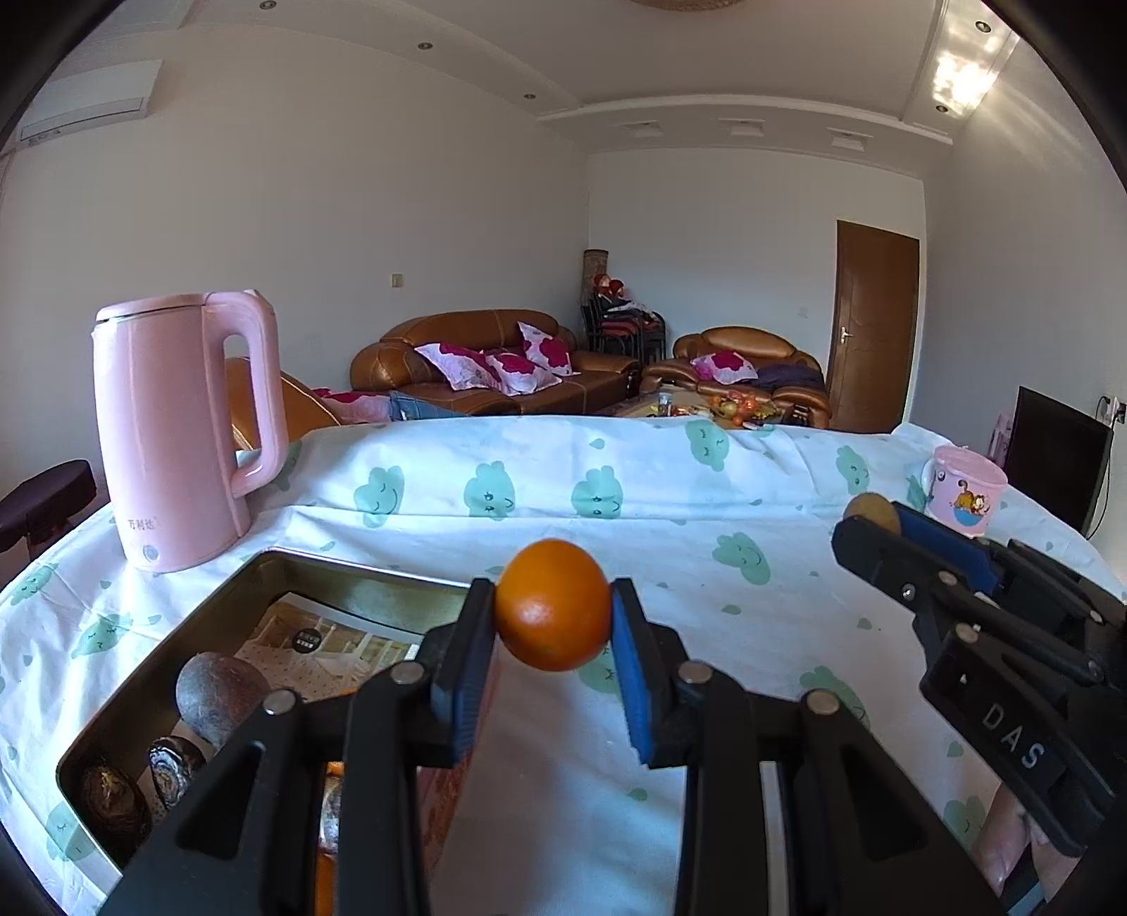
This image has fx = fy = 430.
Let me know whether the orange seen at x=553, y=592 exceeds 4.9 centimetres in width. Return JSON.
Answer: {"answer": false}
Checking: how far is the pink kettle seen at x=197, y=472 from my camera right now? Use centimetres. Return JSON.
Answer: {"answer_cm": 25.5}
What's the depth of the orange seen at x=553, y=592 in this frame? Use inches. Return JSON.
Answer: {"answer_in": 4.2}
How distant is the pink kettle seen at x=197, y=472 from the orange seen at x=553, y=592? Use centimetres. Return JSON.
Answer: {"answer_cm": 31.8}
